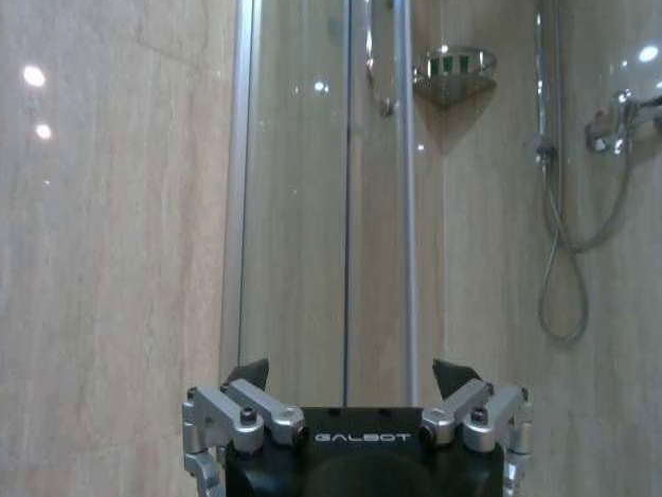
I'd like the distance from the camera to the point at (228, 242). Give it in cm.
74.8 centimetres
I'd like the distance from the camera to the point at (32, 375). Give it in cm.
54.6 centimetres
I'd like the distance from the camera to the point at (630, 296). Give it in cm.
85.7 centimetres
I'd like the distance from the camera to the point at (414, 344). Give it in cm.
43.4 centimetres
I'd like the distance from the camera to the point at (477, 39). Give it in cm.
123.4 centimetres
I'd like the distance from the camera to the point at (613, 334). Give it in cm.
87.5 centimetres
